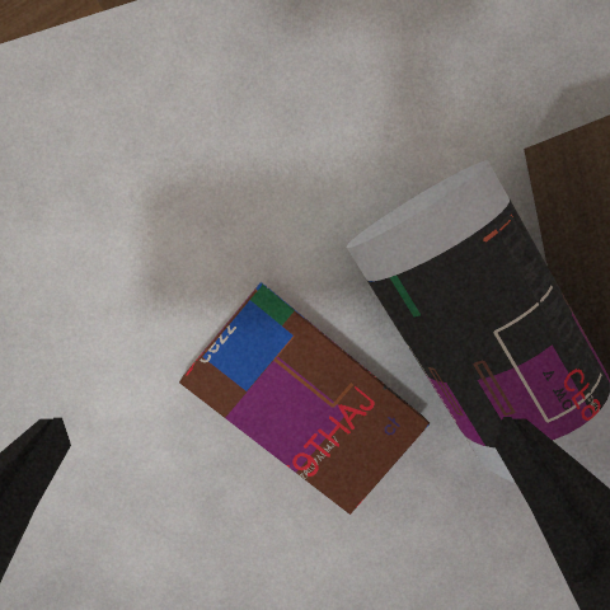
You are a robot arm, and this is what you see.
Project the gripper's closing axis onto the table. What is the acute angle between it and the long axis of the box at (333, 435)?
40 degrees
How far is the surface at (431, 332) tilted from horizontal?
54 degrees
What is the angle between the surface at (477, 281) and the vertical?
80 degrees
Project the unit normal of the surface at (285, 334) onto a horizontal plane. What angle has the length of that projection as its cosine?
90 degrees
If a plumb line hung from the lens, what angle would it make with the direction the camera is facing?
10 degrees
